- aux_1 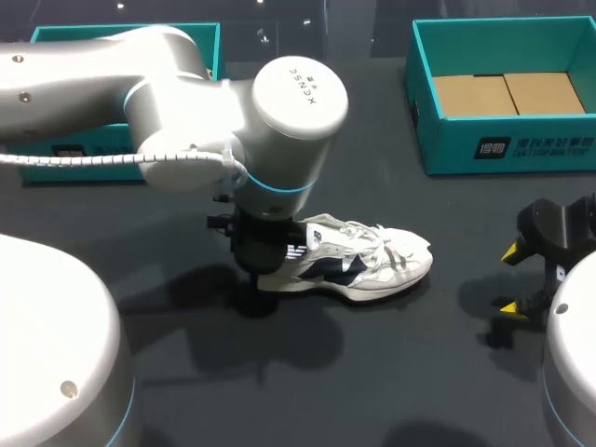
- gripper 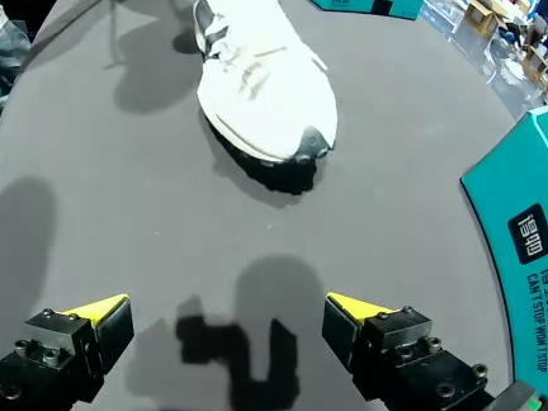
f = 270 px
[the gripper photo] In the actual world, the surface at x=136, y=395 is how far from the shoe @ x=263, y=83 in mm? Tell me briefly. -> roughly 273 millimeters
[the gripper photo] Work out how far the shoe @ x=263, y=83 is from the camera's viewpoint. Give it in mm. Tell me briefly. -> 194 millimeters.
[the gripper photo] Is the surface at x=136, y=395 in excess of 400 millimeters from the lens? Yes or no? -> No
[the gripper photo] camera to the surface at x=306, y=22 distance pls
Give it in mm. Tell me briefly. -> I'd say 396 millimeters.
